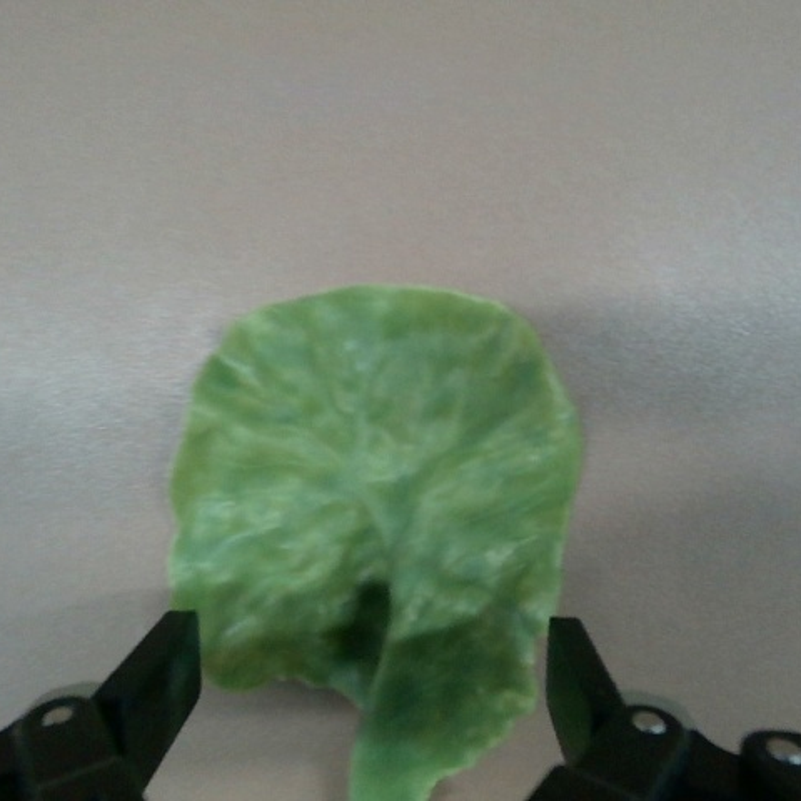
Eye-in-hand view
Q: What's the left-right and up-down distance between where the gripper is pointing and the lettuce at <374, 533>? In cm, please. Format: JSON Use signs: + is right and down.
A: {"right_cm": 0.0, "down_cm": -2.9}
